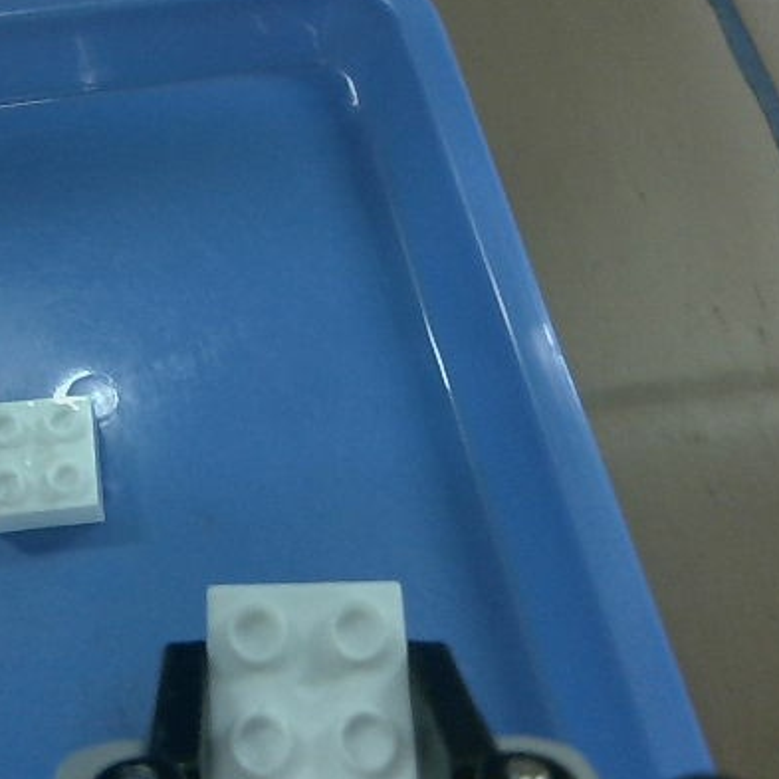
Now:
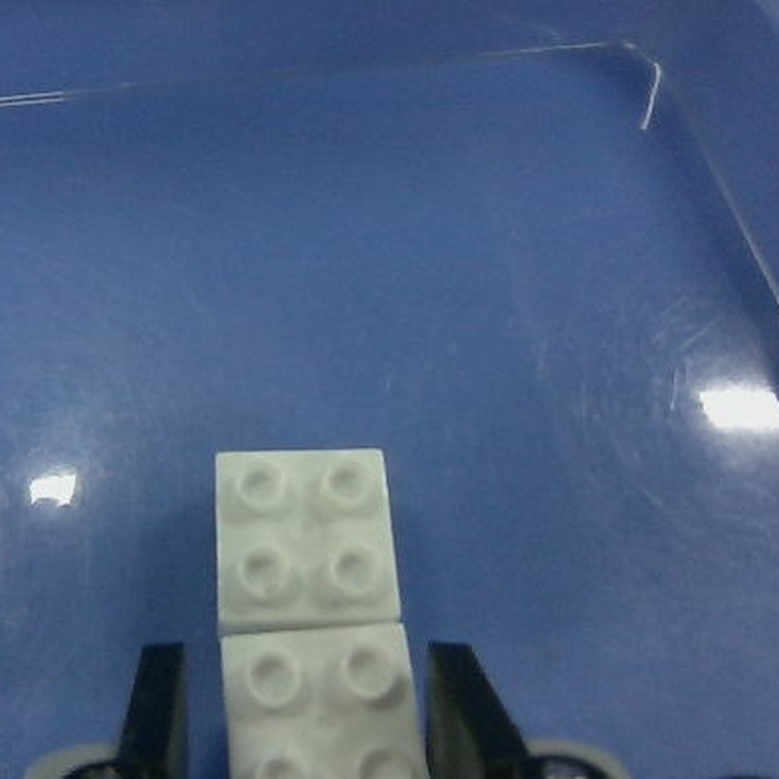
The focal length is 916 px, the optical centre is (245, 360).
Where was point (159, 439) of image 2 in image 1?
out of view
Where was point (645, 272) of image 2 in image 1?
[318, 247]
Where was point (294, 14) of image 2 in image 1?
[62, 50]
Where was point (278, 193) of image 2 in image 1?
[52, 192]
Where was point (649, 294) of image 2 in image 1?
[318, 263]
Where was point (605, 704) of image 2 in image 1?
[246, 549]
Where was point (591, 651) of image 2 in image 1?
[242, 515]
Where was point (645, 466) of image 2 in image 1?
[296, 390]
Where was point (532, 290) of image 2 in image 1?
[233, 263]
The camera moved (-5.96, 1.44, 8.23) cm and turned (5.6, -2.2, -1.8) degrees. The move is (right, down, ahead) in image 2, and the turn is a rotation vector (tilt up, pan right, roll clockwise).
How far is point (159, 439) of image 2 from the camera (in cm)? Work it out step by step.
Match in image 1: out of view, so can't triangulate
Depth ≈ 19.7 cm
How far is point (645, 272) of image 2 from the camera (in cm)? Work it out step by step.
Match in image 1: (318, 247)
Lens distortion: small
With the camera's turn undone = (318, 247) rotated by (-5.6, 2.2, 1.8) degrees = (355, 340)
Shift in x = 355 - 645 = -290 px
Pixels from centre = 355 - 245 = 110 px
Depth = (focal length × move right - pixels from centre × move ahead) / shift = (916 × (-5.96) - 110 × 8.23) / (-290) = (-5459.36 - 905.3) / (-290) = -6364.66 / (-290) = 21.9 cm
